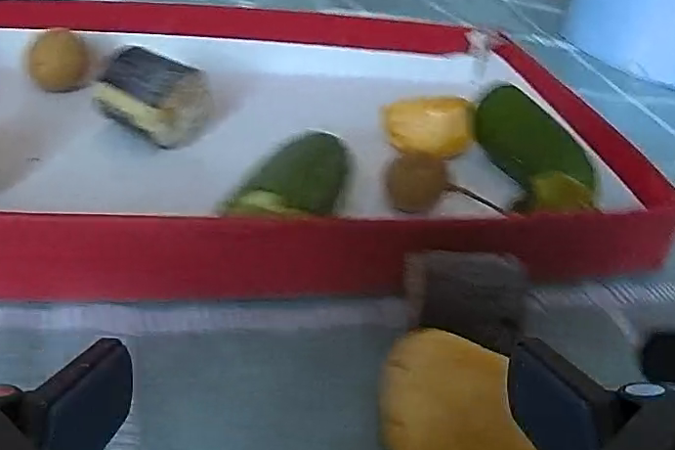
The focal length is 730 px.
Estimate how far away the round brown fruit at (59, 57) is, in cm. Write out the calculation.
Actual size ≈ 2.8 cm
Edges: (59, 29), (59, 92)
Apparent size = 92 − 29 = 63 px
Distance = focal length × actual size ÷ apparent size = 730 × 2.8 ÷ 63 = 32.4 cm
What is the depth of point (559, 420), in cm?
11.0
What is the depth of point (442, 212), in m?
0.293
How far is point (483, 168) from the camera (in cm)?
33.5
